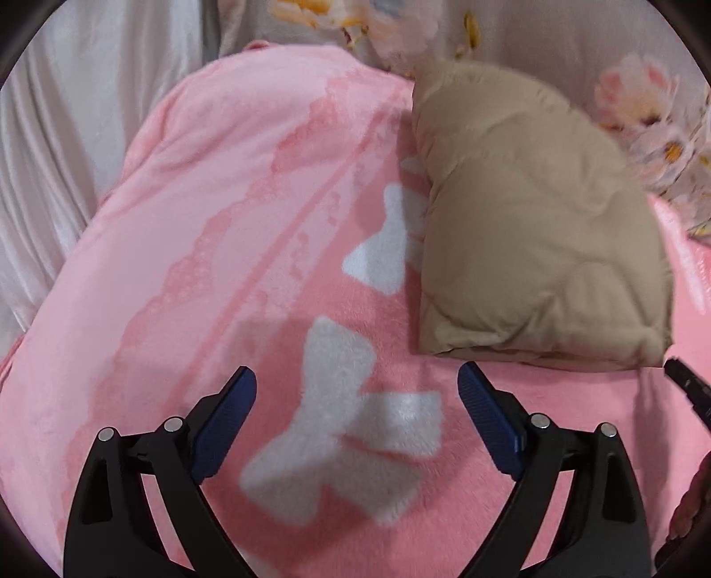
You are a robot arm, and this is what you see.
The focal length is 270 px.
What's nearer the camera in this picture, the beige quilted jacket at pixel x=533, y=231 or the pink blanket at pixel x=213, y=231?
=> the beige quilted jacket
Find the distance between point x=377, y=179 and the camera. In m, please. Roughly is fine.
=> 0.26 m
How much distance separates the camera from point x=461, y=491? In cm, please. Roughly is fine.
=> 12 cm
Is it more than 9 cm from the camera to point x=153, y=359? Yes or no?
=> yes
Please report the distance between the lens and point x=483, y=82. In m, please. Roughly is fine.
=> 0.18 m
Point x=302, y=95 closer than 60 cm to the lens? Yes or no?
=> yes
